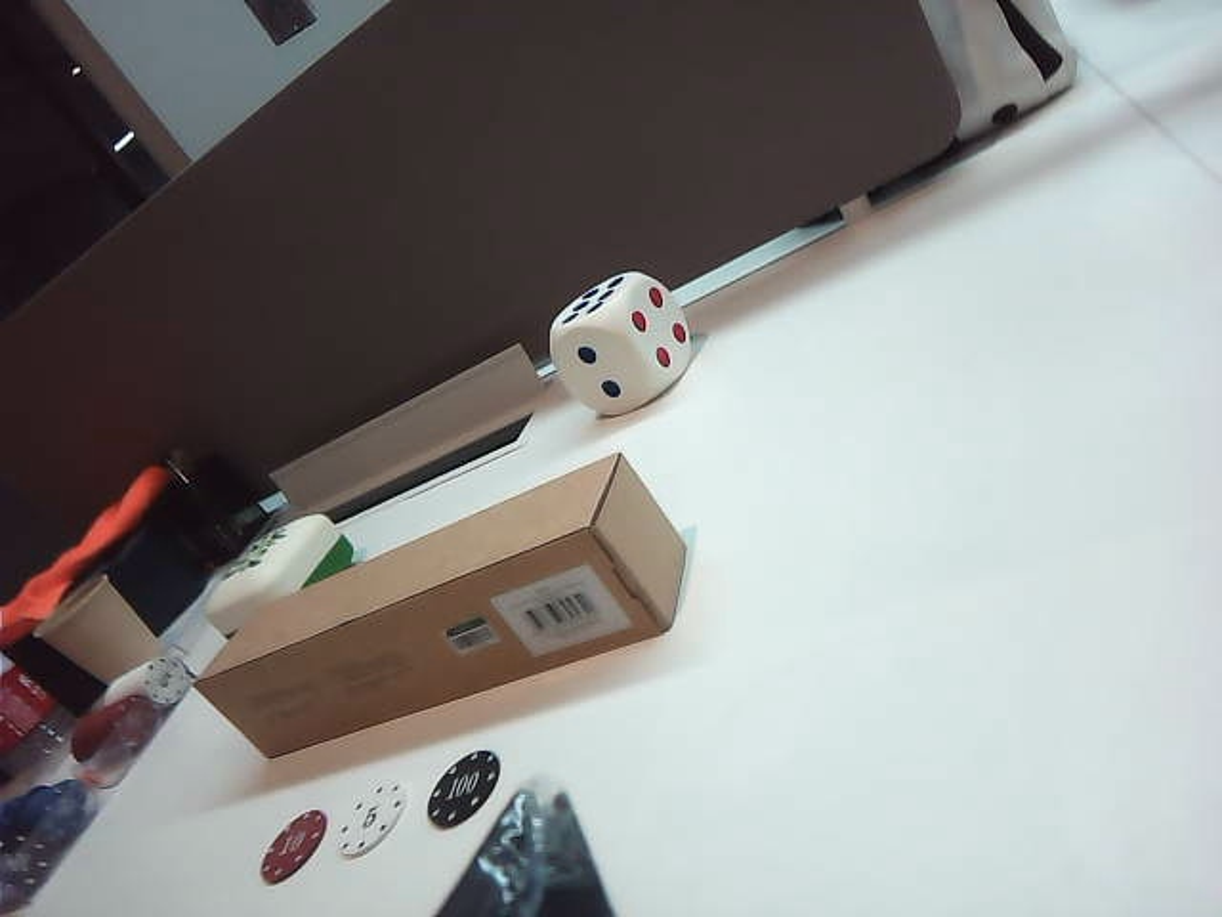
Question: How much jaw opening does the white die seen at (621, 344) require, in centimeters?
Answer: 11.0 cm

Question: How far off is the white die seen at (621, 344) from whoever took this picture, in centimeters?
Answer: 62.8 cm

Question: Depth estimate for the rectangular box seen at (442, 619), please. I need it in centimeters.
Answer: 43.4 cm

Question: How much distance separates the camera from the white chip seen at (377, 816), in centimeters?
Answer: 41.5 cm

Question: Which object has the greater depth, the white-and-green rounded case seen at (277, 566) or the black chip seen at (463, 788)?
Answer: the white-and-green rounded case

